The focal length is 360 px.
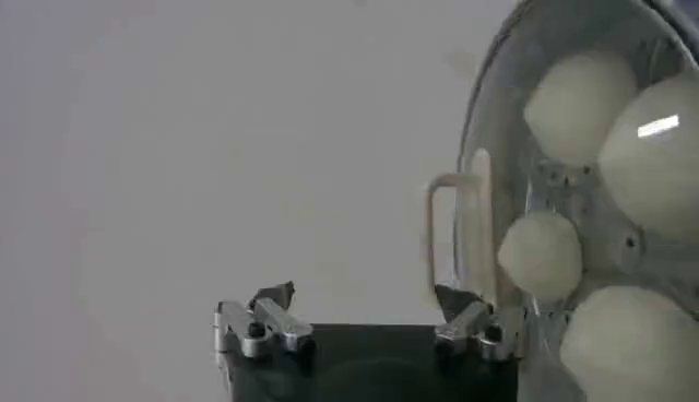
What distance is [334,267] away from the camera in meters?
0.518

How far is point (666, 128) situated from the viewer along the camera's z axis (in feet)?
0.502

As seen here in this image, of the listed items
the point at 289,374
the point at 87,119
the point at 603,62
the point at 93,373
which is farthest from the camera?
the point at 87,119

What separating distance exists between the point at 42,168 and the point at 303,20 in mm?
455

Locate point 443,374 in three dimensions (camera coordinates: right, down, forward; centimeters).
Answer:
(3.0, 5.4, 11.2)

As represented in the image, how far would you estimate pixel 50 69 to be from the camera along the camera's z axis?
1.784ft

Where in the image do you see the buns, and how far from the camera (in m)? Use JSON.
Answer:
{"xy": [543, 255], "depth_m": 0.271}

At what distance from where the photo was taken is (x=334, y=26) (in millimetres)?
607

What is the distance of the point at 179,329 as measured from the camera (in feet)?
1.574

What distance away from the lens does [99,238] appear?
0.501 metres

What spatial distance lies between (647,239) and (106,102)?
0.660 metres

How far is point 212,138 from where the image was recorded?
54.6cm

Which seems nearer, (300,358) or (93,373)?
(300,358)

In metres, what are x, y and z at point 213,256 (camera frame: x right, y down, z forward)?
(-0.188, 0.077, 0.506)

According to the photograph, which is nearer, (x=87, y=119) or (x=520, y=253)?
(x=520, y=253)

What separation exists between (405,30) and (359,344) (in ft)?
1.998

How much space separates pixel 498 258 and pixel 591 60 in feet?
0.538

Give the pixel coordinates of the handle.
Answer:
[431, 235]

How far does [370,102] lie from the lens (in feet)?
1.915
